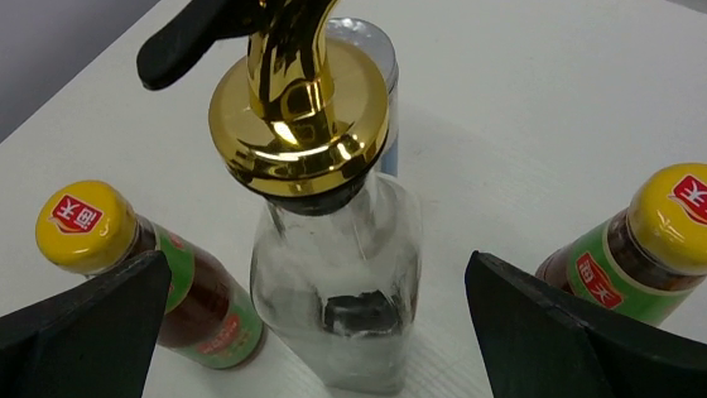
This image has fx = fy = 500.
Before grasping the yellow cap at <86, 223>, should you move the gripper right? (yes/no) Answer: no
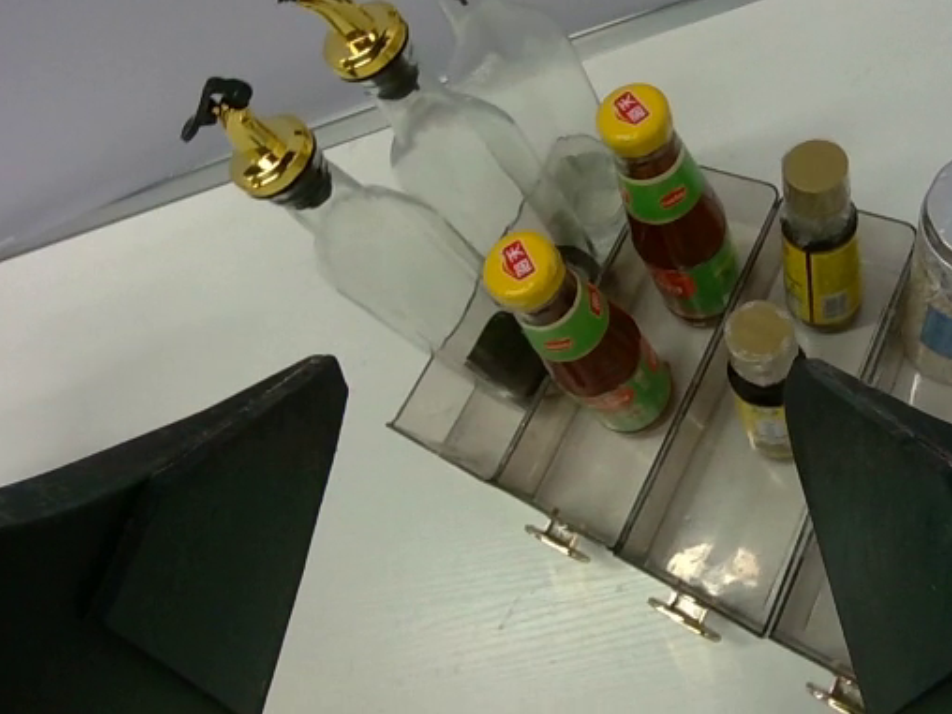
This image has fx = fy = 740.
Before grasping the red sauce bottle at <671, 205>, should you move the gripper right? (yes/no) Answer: yes
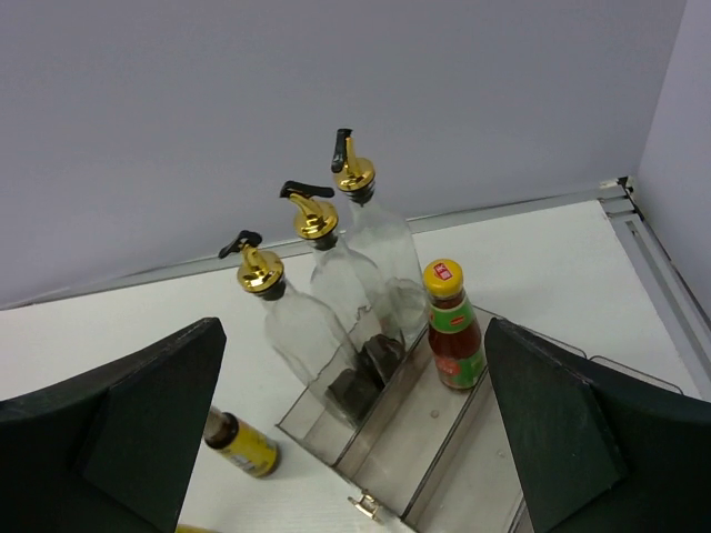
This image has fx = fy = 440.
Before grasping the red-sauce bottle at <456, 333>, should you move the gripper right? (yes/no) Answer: yes
